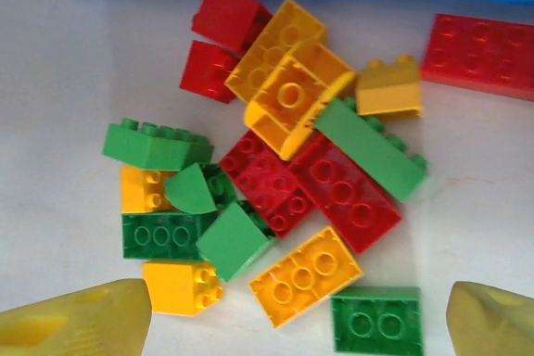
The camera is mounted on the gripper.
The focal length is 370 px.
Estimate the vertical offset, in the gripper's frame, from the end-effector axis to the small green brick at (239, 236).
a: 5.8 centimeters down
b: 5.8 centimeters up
a
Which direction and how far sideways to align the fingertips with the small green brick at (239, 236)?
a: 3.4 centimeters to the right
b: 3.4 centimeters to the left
b
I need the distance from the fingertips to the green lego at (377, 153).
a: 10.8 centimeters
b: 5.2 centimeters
a
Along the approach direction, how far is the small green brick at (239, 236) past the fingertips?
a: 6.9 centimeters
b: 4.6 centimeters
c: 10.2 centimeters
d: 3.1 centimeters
c
